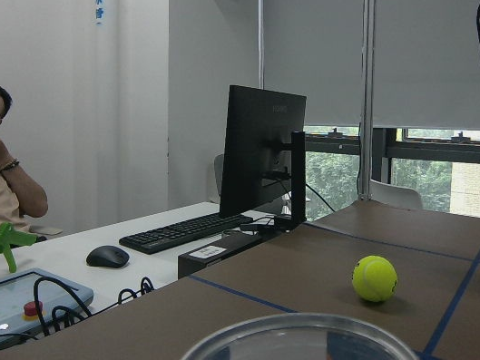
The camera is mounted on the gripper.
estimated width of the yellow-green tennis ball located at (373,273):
6.6 centimetres
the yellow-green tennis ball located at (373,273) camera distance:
63.2 centimetres
